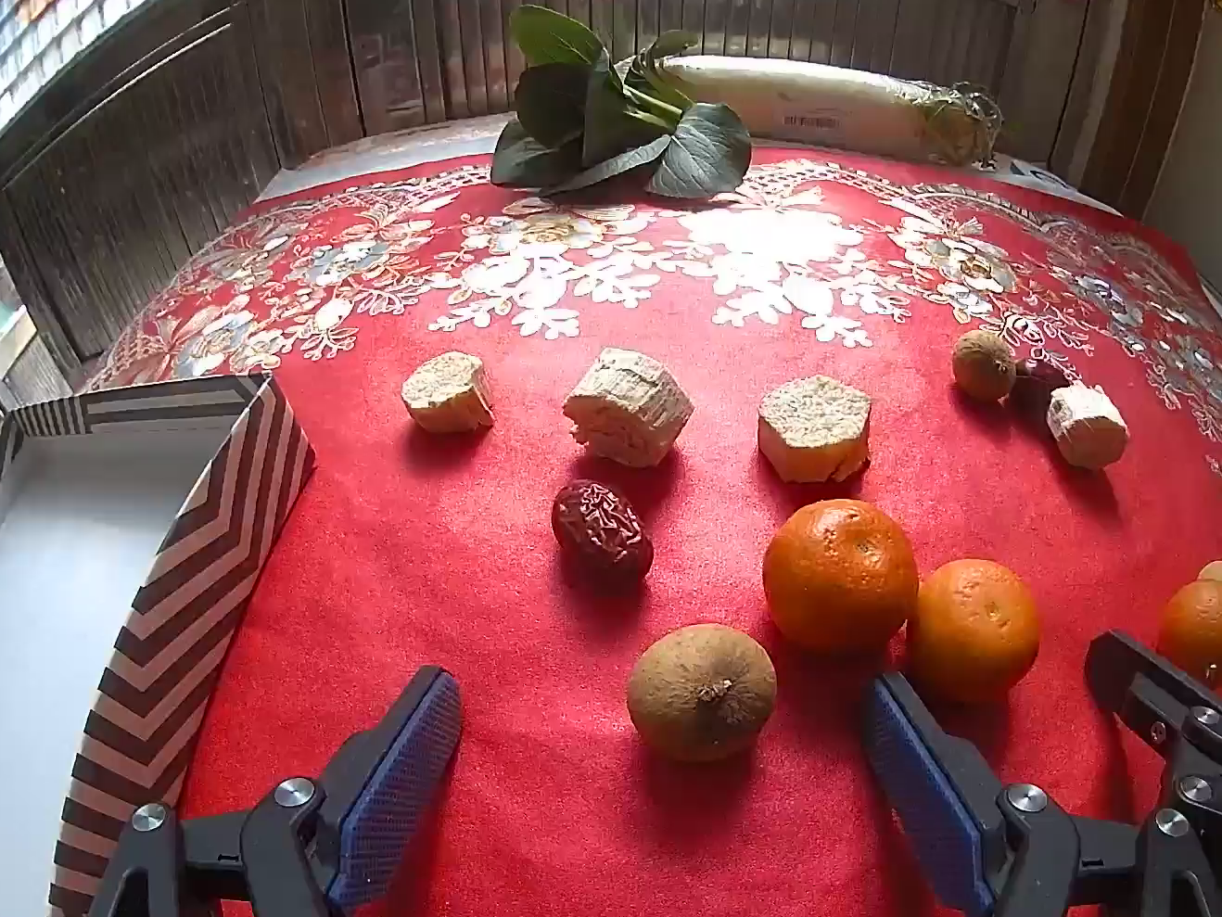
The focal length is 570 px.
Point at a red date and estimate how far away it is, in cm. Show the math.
Pixel: (601, 530)
Endpoints: (561, 488), (644, 576)
Size in pixels = √((644 - 561)² + (576 - 488)²) = 121 px
Physical size ≈ 2.8 cm
Distance from the camera = focal length × physical size / size in pixels = 570 × 2.8 / 121 = 13.2 cm
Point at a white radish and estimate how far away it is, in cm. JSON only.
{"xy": [845, 102], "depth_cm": 30.9}
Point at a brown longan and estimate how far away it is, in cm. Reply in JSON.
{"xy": [701, 693], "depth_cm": 9.4}
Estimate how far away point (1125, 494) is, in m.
0.156
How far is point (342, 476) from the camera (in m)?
0.153
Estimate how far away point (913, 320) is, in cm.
20.6
